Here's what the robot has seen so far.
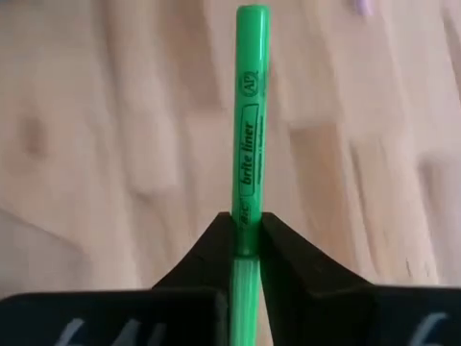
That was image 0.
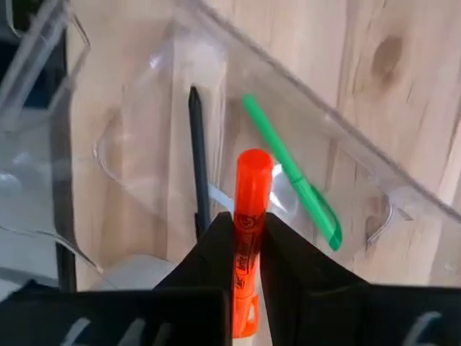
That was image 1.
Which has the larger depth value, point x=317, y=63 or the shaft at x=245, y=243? It would be point x=317, y=63.
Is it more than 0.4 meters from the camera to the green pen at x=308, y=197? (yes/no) no
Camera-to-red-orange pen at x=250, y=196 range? 0.09 meters from the camera.
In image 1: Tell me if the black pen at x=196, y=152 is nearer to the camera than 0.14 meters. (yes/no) no
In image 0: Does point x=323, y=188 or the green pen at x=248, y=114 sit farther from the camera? Farther: point x=323, y=188
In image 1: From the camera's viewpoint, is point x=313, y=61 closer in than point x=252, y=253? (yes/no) no
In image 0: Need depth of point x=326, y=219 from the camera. Close to 0.24 meters.
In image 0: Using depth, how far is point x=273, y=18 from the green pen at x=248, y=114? I get 0.18 meters.
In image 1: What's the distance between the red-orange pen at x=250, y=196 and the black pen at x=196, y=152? ~0.17 meters
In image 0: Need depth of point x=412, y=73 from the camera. Estimated at 0.25 meters.
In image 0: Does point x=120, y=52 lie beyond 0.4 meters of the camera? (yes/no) no
